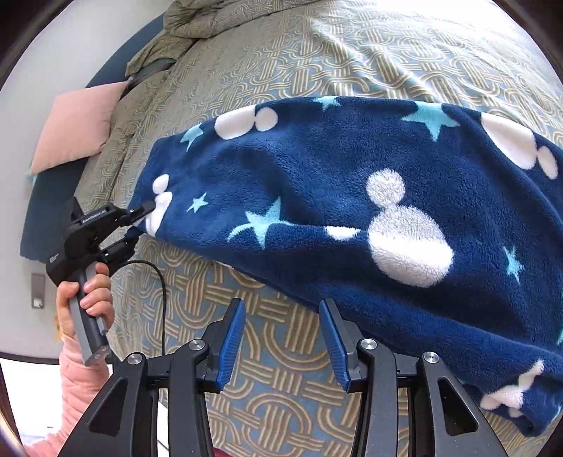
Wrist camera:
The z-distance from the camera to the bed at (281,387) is 15.5 cm.
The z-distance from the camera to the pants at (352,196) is 14.3 cm.
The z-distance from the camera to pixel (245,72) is 29.1 cm.
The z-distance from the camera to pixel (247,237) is 15.3 cm.
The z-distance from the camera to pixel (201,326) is 20.3 cm.
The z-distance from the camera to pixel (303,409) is 14.1 cm.
